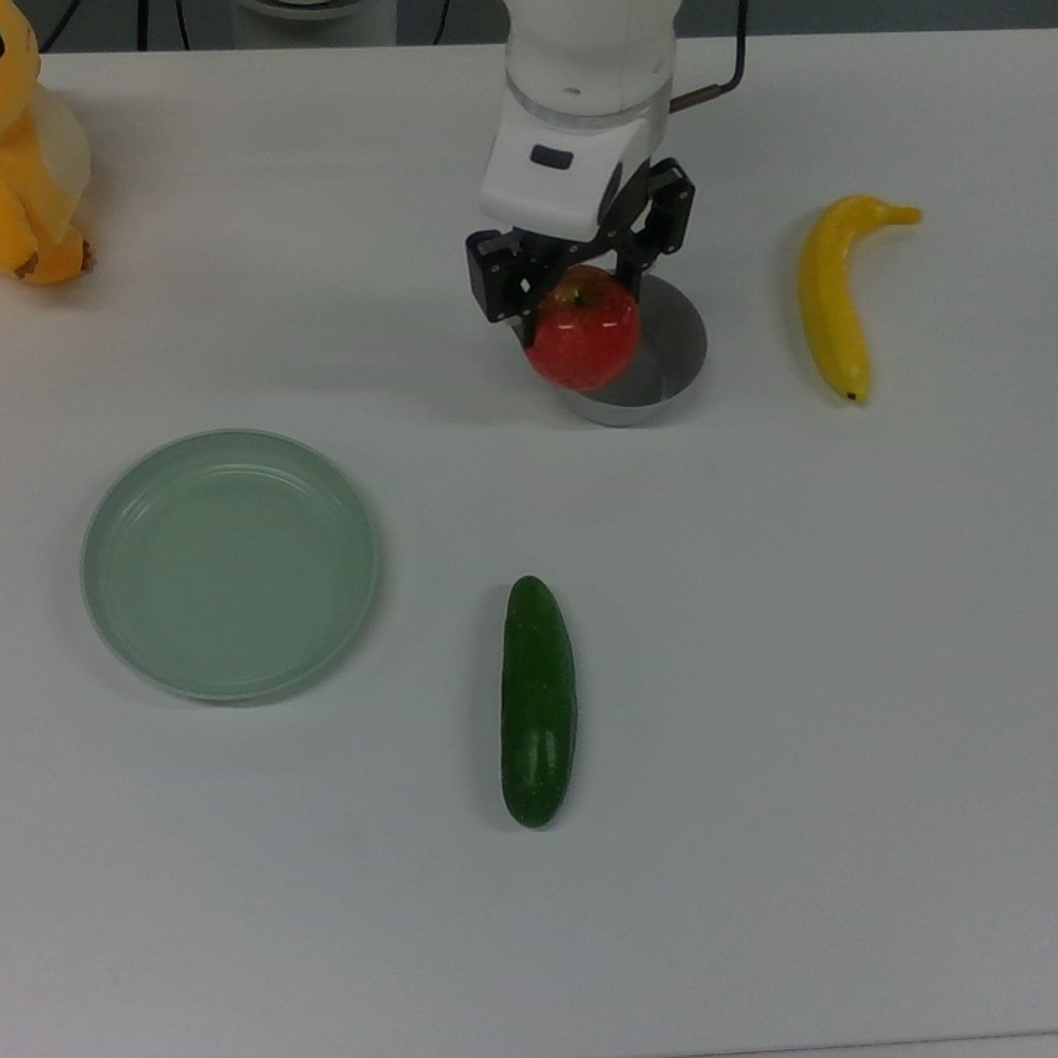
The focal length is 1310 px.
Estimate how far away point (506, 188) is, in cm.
67.1
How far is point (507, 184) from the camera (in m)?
0.67
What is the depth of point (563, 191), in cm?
66.4
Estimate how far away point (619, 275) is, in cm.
87.4
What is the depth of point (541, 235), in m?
0.78
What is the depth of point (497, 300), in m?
0.81
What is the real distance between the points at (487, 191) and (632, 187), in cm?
10.2
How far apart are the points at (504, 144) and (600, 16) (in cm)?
8.8
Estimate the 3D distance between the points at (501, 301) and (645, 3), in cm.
23.5
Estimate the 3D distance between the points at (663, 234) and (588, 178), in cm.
17.7
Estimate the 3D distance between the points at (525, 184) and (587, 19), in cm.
8.7
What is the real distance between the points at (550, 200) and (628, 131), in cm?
5.3
